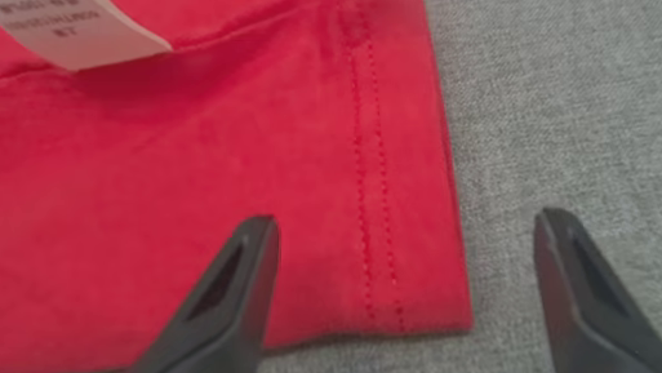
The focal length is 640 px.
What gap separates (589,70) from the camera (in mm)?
135

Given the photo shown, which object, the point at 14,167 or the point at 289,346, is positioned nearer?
the point at 289,346

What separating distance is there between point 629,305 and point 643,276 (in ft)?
0.11

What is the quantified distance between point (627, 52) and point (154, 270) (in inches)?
4.42

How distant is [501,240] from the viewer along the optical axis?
12.2 centimetres

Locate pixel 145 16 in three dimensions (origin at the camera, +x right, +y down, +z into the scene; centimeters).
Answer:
(-4.9, -4.5, 17.4)

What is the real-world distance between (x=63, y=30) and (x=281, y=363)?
0.08 meters

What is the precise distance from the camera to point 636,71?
13.2 cm

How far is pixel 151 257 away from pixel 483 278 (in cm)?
6.9

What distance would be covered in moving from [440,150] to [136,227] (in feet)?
0.22

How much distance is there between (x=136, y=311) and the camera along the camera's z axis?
0.13m

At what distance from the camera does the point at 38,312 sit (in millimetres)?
139

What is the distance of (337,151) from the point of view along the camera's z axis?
0.14 m

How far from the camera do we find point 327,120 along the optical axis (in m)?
0.14

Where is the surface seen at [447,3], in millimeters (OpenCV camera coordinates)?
(29, -45, 154)

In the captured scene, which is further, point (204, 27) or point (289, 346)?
point (204, 27)

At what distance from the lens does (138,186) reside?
148 millimetres

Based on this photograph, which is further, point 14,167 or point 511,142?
point 14,167

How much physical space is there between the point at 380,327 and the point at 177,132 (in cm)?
6.8

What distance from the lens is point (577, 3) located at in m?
0.14

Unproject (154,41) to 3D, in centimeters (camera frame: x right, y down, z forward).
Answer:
(-3.9, -3.2, 14.7)
